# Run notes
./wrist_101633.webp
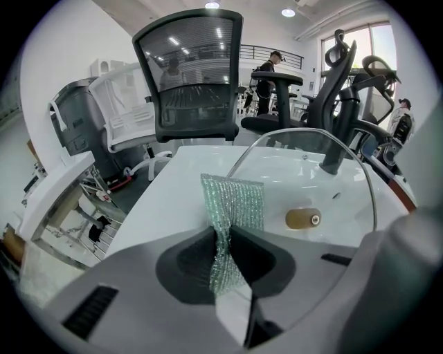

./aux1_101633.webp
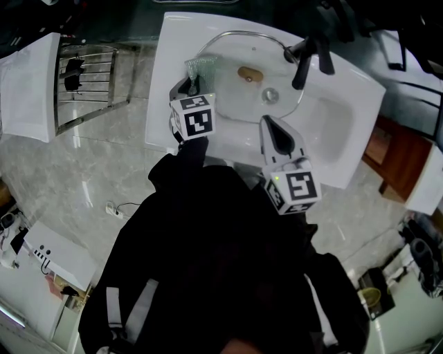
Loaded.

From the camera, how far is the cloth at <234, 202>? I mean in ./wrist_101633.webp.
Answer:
Depth: 4.2 inches.
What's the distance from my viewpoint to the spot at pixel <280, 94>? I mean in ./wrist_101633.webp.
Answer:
That's 14.0 inches.
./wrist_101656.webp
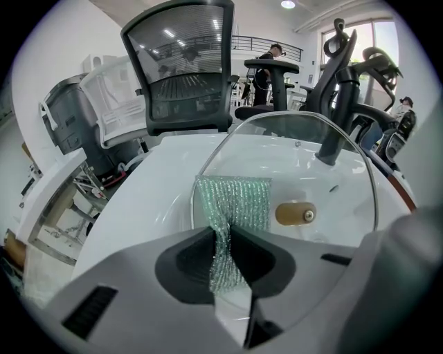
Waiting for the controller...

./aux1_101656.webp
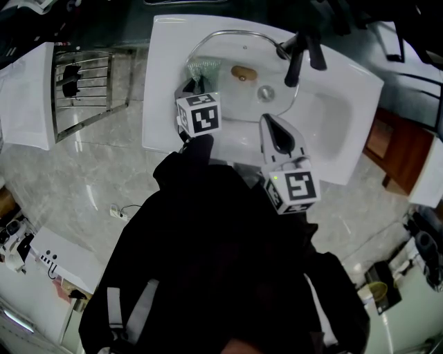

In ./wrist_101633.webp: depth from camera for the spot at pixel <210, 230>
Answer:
The camera is 3.6 inches from the spot at pixel <210, 230>.
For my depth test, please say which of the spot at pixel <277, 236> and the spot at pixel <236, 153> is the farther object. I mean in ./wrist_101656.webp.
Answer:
That would be the spot at pixel <236, 153>.
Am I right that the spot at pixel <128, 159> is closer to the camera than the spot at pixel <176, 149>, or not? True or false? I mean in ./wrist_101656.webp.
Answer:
False
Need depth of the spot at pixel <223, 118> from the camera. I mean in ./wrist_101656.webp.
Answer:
Depth: 18.0 inches.
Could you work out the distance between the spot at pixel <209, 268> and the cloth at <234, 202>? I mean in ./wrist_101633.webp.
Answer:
Looks like 2.8 inches.
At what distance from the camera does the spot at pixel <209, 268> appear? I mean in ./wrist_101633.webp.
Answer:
The camera is 3.2 inches from the spot at pixel <209, 268>.
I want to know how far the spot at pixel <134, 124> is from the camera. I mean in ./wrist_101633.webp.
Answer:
22.0 inches from the camera.
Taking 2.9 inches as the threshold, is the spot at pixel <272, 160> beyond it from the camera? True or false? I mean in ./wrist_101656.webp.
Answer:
True
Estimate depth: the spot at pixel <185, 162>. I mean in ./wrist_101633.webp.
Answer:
Around 7.6 inches.
